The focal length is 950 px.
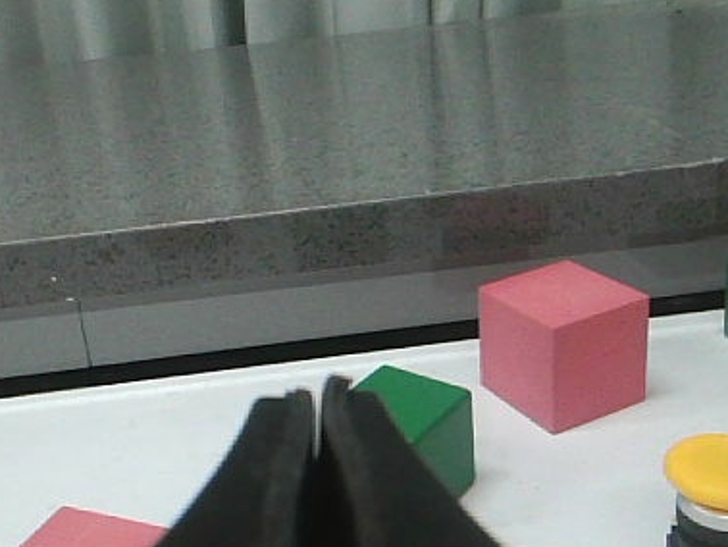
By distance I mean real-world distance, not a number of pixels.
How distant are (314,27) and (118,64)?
242mm

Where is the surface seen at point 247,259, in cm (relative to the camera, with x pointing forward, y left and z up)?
(52.9, 6.5, 0.8)

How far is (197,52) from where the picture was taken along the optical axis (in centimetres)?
105.8

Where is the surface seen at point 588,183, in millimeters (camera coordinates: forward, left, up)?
(526, -122, 49)

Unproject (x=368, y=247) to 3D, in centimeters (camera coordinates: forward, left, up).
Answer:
(53.4, -0.3, 1.5)

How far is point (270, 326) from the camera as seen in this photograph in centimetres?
55.5

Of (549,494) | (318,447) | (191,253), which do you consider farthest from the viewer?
(191,253)

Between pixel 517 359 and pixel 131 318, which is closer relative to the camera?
pixel 517 359

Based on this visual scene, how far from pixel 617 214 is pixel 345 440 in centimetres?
46.4

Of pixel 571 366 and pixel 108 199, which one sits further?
pixel 108 199

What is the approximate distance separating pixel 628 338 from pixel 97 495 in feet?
0.879

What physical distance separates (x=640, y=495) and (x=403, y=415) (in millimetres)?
111

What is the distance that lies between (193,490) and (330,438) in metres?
0.373

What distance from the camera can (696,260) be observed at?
0.555 meters

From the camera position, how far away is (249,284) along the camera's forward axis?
21.15 inches

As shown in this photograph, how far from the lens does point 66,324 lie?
53.7 cm

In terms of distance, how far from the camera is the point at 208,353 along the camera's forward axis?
560mm

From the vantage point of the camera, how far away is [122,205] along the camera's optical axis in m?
0.553

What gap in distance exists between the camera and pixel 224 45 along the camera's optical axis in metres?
1.087

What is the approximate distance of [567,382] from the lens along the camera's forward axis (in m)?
0.464

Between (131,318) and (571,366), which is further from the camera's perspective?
(131,318)

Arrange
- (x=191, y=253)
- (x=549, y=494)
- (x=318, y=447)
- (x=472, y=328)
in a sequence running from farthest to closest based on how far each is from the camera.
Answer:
(x=472, y=328), (x=191, y=253), (x=549, y=494), (x=318, y=447)

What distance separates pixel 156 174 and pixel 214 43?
50.9 centimetres
